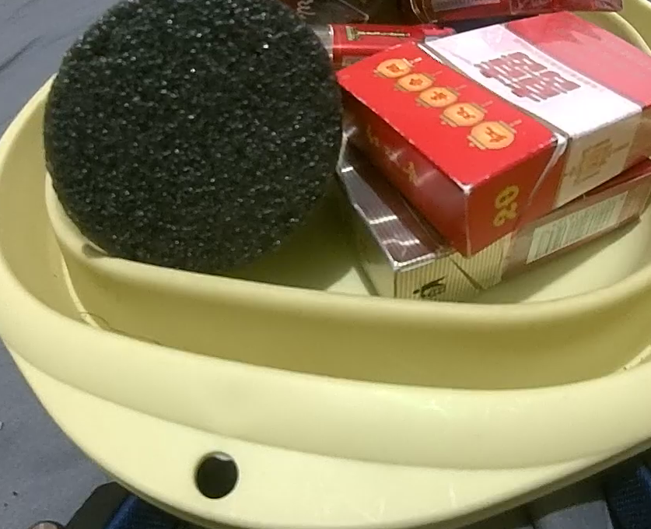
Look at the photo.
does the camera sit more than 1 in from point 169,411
yes
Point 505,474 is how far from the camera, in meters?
0.056 m or so.
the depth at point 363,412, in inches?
2.4 in, roughly.
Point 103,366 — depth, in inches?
Maybe 2.7 in.
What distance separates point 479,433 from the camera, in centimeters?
The depth is 5.6 cm.
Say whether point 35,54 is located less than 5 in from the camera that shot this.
no
